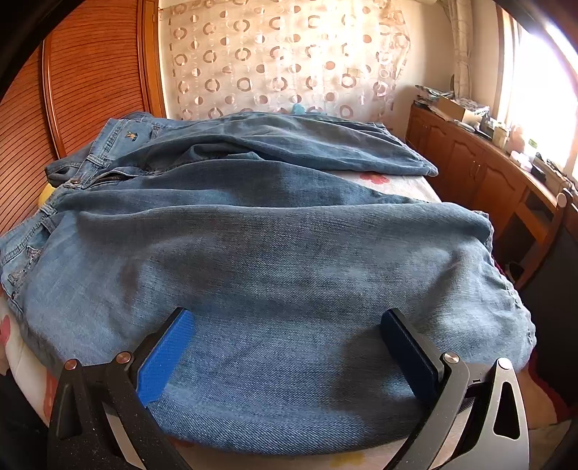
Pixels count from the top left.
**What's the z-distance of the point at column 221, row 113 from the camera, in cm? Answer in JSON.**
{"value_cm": 179.8}

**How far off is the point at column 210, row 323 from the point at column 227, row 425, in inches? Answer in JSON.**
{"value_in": 2.1}

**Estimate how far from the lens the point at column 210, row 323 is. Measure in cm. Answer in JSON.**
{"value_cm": 10.7}

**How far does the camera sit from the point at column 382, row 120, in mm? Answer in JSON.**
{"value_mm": 1650}

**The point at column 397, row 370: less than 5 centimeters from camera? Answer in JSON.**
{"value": false}

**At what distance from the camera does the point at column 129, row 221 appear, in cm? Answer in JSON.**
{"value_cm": 14.4}

